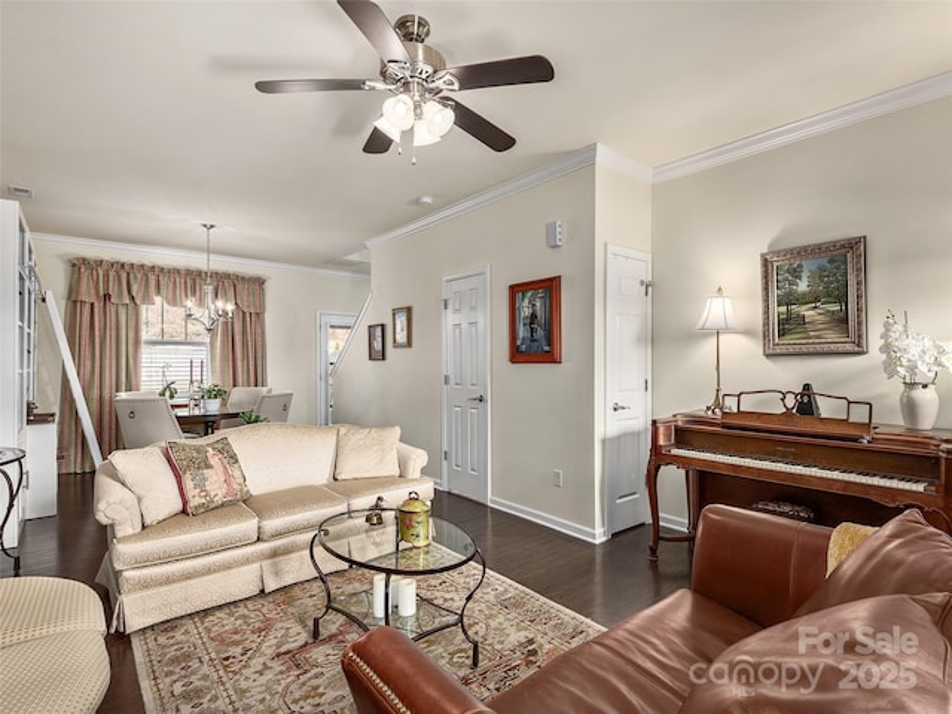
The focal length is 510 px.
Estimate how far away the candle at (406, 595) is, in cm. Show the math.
Edge pixels: (406, 578), (406, 617)
Physical size ≈ 17.3 cm
Size in the image = 617 - 578 = 39 px
Distance = focal length × physical size / size in the image = 510 × 17.3 / 39 = 226.2 cm
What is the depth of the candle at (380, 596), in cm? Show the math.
Edge pixels: (379, 574), (378, 619)
Physical size ≈ 19.4 cm
Size in the image = √((379 - 378)² + (619 - 574)²) = 45 px
Distance = focal length × physical size / size in the image = 510 × 19.4 / 45 = 219.9 cm
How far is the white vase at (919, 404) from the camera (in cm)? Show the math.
Edge pixels: (920, 382), (920, 431)
Physical size ≈ 23.6 cm
Size in the image = 431 - 382 = 49 px
Distance = focal length × physical size / size in the image = 510 × 23.6 / 49 = 245.6 cm
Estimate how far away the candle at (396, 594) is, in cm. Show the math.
Edge pixels: (397, 576), (392, 609)
Physical size ≈ 15.3 cm
Size in the image = √((397 - 392)² + (609 - 576)²) = 33 px
Distance = focal length × physical size / size in the image = 510 × 15.3 / 33 = 236.5 cm
